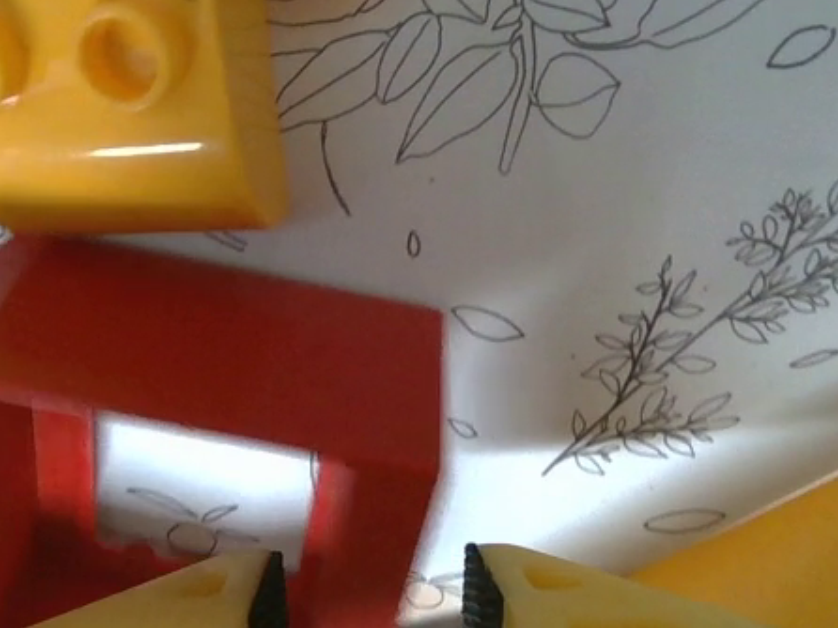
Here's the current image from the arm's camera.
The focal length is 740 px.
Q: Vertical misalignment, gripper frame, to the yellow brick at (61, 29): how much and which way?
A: 2.6 inches up.
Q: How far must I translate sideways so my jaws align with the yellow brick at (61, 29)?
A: 1.1 inches to the left.
